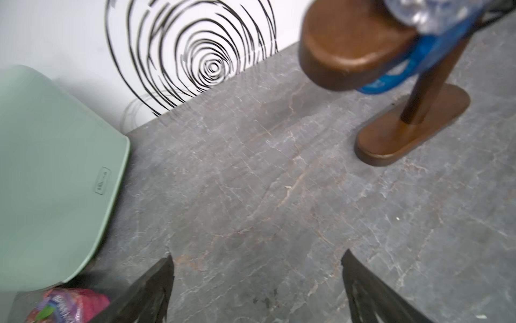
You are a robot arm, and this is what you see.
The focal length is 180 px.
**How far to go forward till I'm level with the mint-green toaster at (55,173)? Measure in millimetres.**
121 millimetres.

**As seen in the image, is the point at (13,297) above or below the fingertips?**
Below.

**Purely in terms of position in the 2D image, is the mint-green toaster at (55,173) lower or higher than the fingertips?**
Higher.

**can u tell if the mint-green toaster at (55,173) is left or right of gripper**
Left.

